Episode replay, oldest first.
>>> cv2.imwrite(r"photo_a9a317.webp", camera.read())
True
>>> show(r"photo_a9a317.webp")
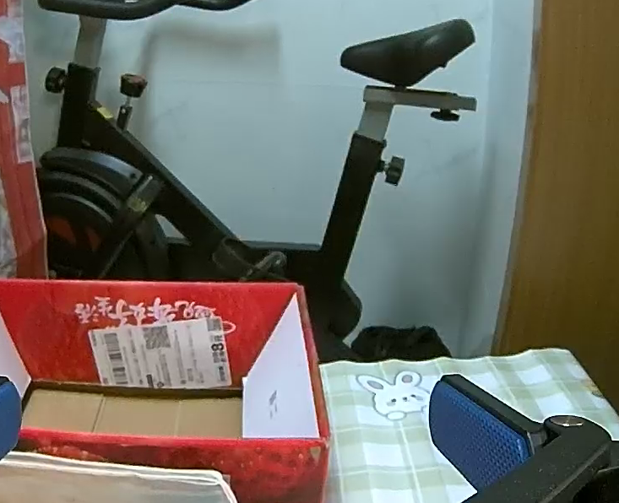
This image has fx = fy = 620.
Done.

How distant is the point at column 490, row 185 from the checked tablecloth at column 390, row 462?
about 88.1 cm
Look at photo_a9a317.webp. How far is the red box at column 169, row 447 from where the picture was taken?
about 36.7 cm
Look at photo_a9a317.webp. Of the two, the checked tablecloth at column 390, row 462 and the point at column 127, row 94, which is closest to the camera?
the checked tablecloth at column 390, row 462
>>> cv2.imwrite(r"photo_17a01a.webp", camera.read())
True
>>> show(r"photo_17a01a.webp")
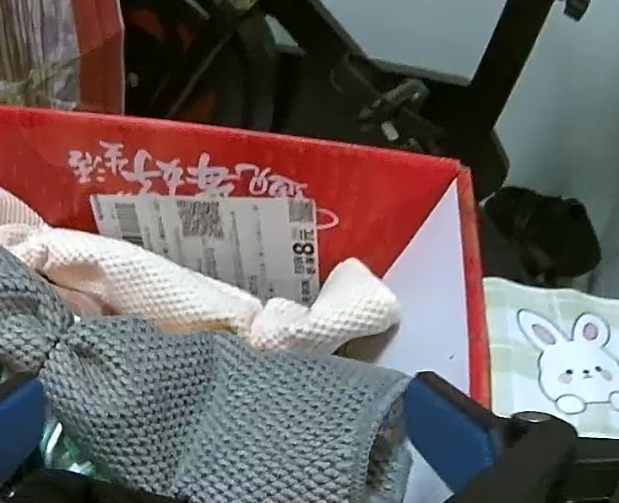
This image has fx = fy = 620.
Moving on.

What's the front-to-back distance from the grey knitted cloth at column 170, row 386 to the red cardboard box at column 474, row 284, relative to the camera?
about 3.2 cm
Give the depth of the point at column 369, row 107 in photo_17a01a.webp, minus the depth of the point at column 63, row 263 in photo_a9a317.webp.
-55.4 cm
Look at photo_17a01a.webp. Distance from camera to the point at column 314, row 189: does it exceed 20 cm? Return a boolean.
true
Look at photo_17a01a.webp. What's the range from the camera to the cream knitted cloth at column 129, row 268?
about 29.4 cm
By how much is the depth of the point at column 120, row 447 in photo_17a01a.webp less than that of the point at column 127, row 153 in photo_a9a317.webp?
102.0 cm
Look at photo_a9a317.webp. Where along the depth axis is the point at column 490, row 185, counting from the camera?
about 130.1 cm
